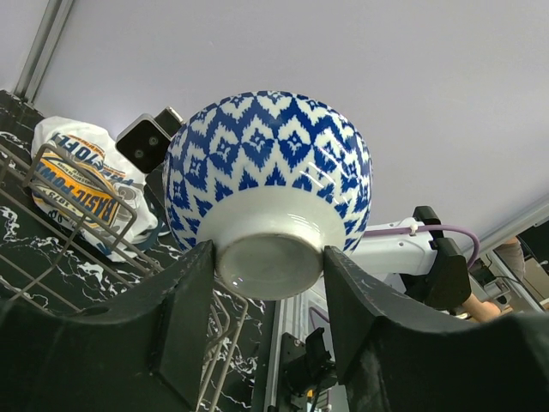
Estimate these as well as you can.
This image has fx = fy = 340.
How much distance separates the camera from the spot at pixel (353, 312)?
0.089 meters

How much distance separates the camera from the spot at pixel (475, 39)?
0.600 meters

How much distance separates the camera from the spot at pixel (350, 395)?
0.093 meters

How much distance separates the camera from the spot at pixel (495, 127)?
0.680 meters

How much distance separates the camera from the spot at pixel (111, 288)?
0.549 meters

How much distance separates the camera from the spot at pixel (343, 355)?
0.098 meters

